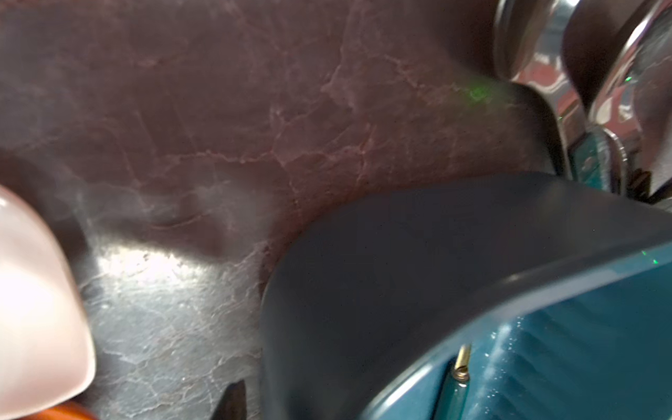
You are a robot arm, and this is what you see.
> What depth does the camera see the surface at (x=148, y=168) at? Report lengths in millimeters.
91 millimeters.
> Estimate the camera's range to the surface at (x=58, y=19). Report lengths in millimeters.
68 millimeters.
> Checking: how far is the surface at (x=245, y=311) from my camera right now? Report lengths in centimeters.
12.8 centimeters.
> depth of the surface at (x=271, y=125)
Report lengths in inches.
4.0 inches.
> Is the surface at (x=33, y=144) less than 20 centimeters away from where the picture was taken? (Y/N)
Y.
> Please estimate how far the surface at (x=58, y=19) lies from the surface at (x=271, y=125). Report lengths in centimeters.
5.6 centimeters.
